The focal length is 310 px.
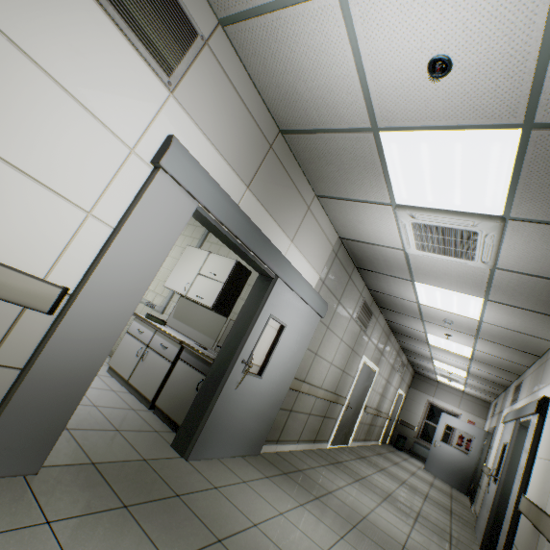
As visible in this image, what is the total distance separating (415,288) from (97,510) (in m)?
4.87

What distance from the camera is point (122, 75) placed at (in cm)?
192

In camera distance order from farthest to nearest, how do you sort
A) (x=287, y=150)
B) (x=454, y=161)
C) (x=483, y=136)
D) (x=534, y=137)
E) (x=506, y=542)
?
(x=506, y=542), (x=287, y=150), (x=454, y=161), (x=483, y=136), (x=534, y=137)

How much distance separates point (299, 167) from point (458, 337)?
5203mm

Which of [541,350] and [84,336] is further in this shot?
[541,350]

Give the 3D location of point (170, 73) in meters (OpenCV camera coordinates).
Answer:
(-0.70, -1.36, 2.12)

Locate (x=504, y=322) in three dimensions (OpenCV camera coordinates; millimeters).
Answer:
(3554, 738, 4656)

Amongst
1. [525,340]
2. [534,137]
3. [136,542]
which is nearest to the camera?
[136,542]

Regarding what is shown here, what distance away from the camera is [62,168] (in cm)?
179

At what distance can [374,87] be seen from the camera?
2.18 meters

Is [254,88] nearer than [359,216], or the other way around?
[254,88]

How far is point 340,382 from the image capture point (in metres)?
6.37

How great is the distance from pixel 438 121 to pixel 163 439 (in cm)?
390

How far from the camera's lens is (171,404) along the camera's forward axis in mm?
3801

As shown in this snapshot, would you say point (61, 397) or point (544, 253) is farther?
point (544, 253)

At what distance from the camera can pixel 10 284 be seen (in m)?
1.69

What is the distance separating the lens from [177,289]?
4.89 metres

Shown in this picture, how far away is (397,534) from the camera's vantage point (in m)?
3.81

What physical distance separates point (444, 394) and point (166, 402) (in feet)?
43.4

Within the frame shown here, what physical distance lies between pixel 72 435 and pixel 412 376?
13974 mm

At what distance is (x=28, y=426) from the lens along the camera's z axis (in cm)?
189

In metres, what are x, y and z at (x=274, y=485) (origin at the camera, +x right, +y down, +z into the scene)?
(0.00, 2.44, 3.53)

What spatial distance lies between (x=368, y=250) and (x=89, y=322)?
3707 mm
